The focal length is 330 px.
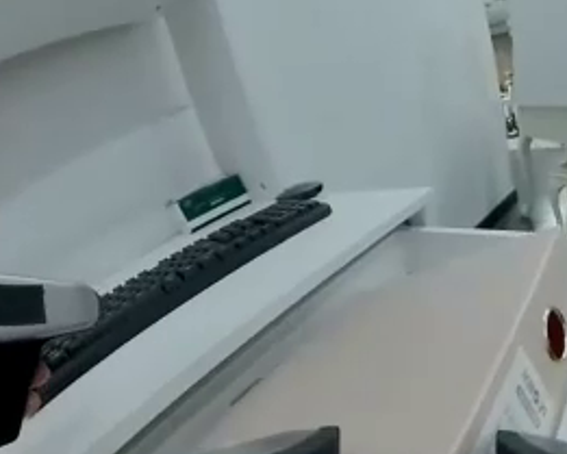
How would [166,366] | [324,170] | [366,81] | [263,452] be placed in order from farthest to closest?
[366,81] > [324,170] > [166,366] > [263,452]

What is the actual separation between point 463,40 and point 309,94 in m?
1.262

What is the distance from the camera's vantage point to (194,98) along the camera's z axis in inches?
33.26

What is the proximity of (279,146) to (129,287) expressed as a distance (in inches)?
16.31

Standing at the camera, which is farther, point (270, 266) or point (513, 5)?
point (513, 5)

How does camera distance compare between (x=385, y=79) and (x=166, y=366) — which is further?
(x=385, y=79)

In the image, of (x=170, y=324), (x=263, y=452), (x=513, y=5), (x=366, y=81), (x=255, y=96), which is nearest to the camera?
(x=263, y=452)

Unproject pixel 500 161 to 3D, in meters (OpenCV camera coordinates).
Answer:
(1.332, -0.467, 1.770)

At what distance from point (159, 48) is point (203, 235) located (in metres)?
0.495

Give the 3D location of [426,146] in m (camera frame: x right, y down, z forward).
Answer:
(0.569, -0.352, 1.268)

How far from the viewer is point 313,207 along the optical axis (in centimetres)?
47.7

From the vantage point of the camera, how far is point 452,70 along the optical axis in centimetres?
139.6

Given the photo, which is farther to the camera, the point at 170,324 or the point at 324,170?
the point at 324,170

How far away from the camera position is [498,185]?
69.11 inches

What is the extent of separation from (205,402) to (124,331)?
0.475ft

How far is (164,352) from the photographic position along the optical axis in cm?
28.9

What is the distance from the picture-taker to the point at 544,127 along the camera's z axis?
4.111 feet

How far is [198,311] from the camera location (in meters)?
0.339

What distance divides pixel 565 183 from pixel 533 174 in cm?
50.3

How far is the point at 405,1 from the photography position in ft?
3.595

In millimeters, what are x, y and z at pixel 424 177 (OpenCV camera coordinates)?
(555, -218, 1251)

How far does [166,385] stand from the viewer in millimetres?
240

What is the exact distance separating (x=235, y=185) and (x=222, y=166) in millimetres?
90
